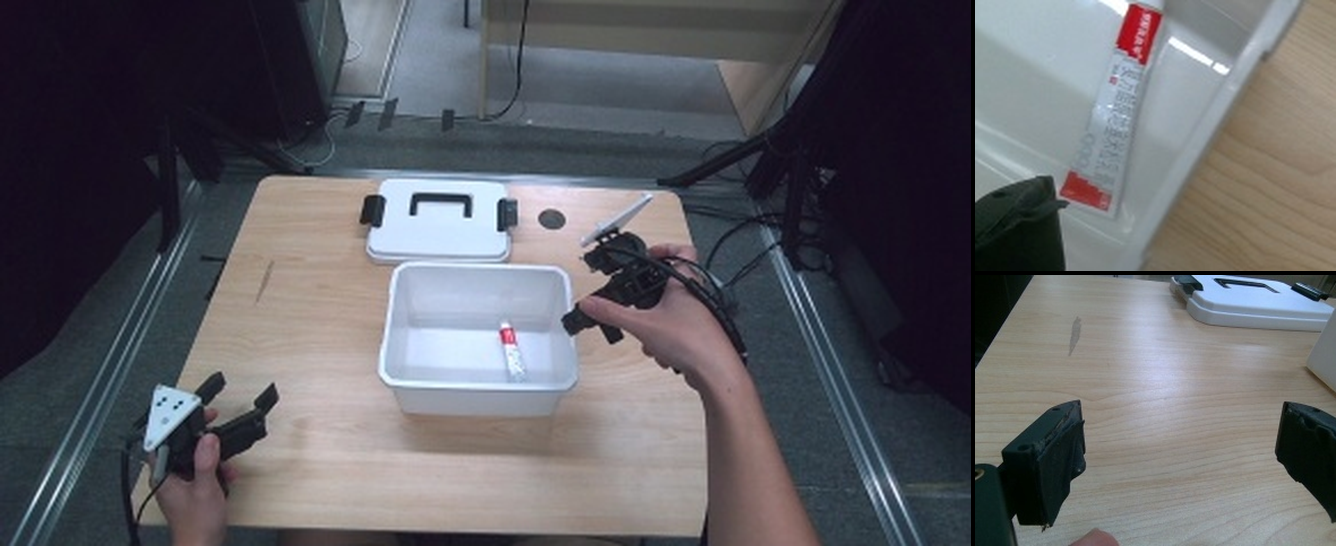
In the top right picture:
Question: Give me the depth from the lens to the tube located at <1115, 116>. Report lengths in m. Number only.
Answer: 0.261

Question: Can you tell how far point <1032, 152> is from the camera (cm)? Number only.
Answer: 27.4

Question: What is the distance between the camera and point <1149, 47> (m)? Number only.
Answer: 0.258

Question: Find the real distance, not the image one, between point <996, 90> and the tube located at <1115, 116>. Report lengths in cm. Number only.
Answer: 7.4

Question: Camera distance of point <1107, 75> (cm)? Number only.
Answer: 26.2

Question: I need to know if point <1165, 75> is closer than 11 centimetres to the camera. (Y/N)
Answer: N.

